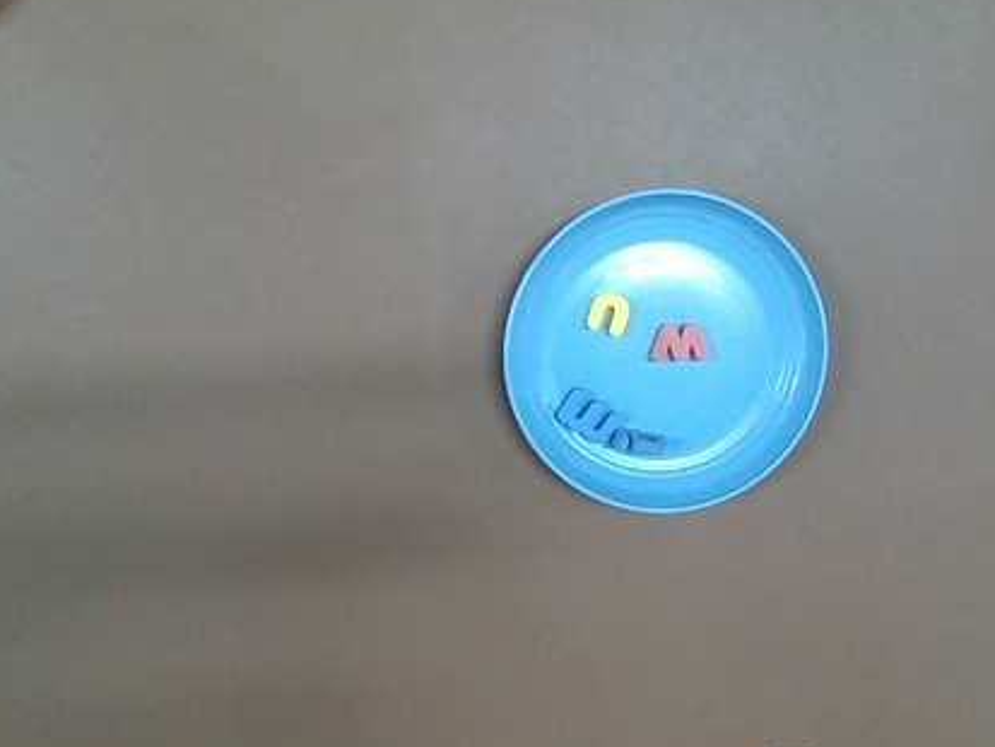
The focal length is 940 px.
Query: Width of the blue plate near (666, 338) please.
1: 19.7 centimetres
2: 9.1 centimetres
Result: 1
